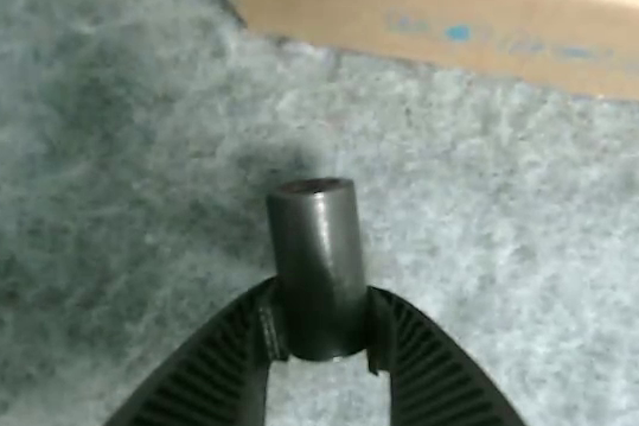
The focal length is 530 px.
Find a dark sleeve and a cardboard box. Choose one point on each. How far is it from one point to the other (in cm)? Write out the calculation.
Dark sleeve: at (314, 255), depth ≈ 10.5 cm
Cardboard box: at (496, 6), depth ≈ 9.0 cm
Difference in the image plane ≈ 5.4 cm
Depth difference = 10.5 − 9.0 = 1.5 cm
Straight-line distance = √(difference in the image plane² + depth difference²) = √(5.4² + 1.5²) = 5.6 cm
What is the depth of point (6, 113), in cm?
12.8
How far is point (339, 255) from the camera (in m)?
0.11
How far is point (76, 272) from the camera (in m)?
0.13
